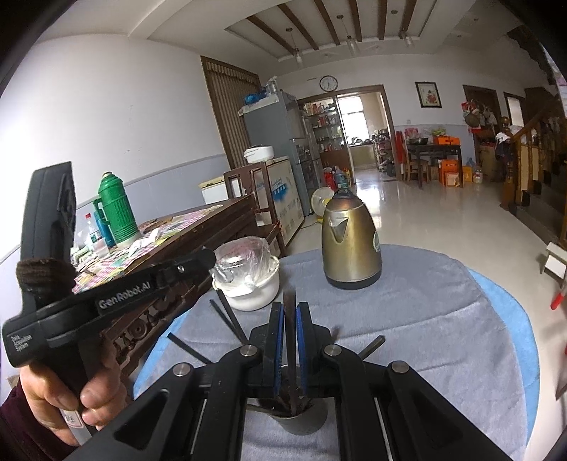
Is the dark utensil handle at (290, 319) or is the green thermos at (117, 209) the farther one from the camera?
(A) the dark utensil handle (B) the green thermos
B
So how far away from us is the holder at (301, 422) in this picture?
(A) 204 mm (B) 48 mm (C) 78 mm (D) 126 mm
A
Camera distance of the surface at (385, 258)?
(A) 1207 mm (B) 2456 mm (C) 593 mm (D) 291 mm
C
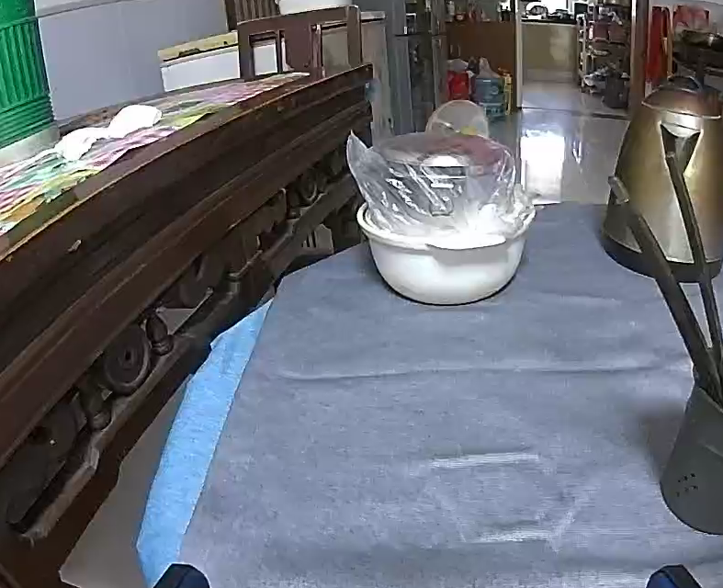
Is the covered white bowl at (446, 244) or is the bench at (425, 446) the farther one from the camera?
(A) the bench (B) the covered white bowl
B
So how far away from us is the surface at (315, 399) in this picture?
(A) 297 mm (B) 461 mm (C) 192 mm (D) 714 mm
B
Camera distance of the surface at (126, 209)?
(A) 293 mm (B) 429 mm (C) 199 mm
B
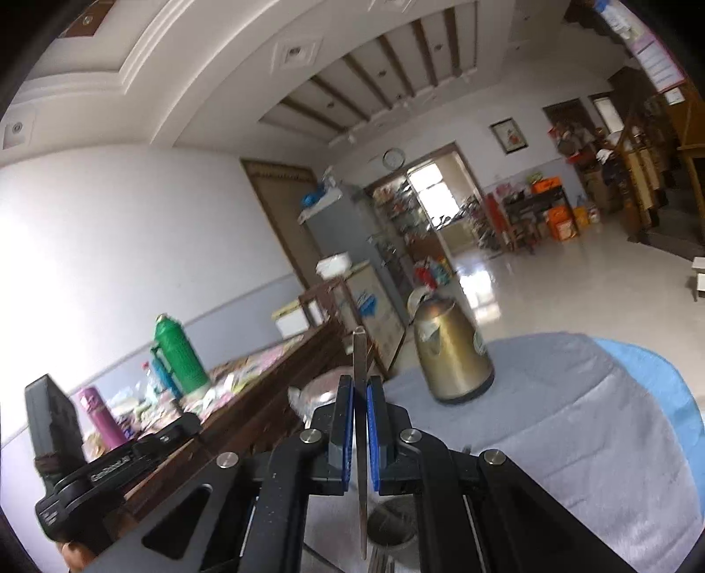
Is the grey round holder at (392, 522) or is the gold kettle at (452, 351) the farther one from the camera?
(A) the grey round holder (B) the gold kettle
B
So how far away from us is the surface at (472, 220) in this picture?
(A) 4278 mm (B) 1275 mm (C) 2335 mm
A
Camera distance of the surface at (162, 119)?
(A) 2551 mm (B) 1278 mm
B
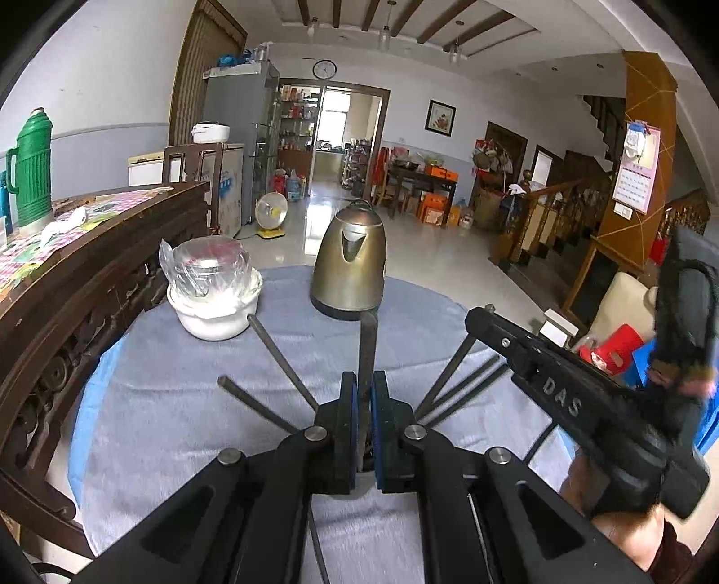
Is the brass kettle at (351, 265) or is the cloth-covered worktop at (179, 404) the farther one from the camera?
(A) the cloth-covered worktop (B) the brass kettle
B
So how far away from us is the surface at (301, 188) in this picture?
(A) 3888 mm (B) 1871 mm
A
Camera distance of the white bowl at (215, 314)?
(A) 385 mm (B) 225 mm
A
